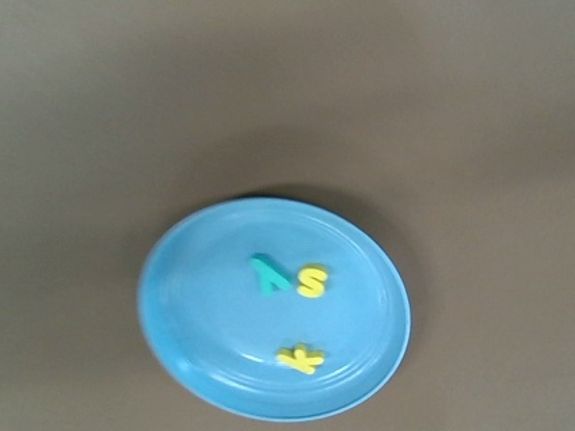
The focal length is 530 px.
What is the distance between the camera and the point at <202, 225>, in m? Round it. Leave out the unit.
0.37
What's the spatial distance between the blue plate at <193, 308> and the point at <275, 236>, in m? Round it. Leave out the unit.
0.09
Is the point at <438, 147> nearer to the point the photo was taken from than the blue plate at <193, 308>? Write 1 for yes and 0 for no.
1
